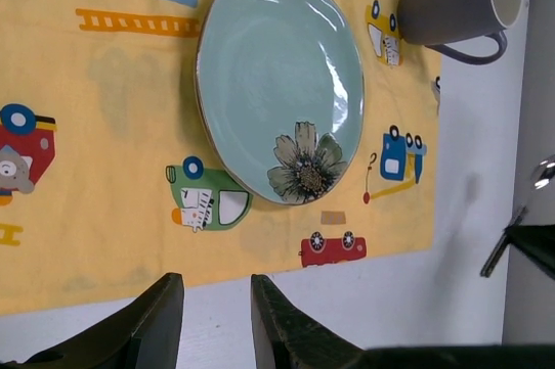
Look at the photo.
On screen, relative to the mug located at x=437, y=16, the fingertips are lower.
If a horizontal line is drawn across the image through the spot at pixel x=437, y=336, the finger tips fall above it.
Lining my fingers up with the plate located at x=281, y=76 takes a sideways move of 52 mm to the right.
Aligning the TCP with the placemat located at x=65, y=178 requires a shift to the left.
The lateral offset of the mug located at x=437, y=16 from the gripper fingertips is 228 mm to the right.
